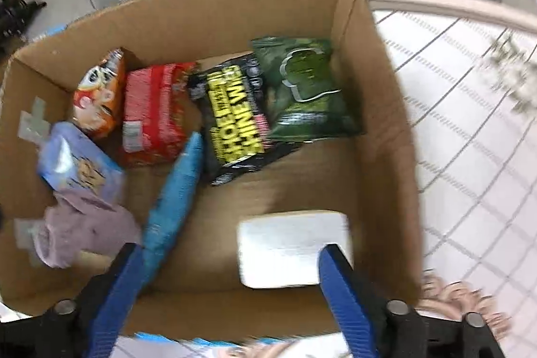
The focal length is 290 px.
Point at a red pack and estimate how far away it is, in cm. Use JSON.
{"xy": [154, 133], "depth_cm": 26.2}
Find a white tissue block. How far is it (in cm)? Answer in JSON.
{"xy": [278, 246], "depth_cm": 16.3}
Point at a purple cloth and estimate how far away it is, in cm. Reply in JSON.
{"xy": [83, 222], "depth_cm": 20.5}
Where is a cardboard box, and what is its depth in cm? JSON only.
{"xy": [362, 177], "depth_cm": 24.0}
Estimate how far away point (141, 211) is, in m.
0.286
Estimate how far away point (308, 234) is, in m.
0.161
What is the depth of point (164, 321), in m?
0.182
